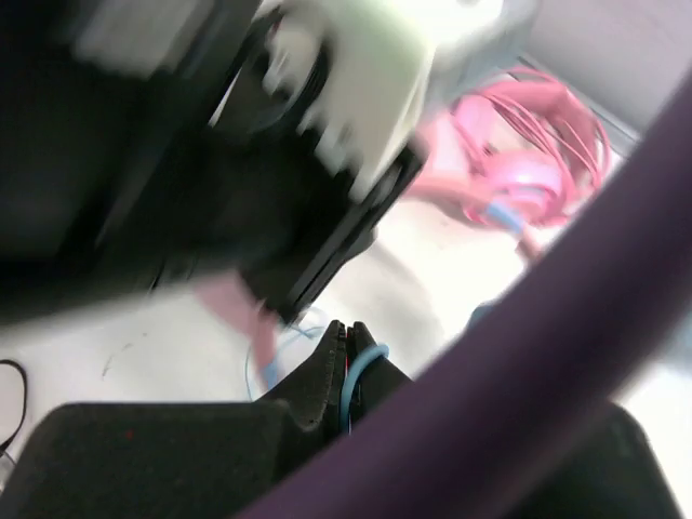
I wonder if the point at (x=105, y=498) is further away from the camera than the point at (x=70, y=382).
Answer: no
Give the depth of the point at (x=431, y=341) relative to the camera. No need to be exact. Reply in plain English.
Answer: Its depth is about 45 centimeters.
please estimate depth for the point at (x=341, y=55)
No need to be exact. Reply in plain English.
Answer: It's roughly 12 centimeters from the lens.
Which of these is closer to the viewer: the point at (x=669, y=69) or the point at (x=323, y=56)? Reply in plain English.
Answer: It looks like the point at (x=323, y=56) is nearer.
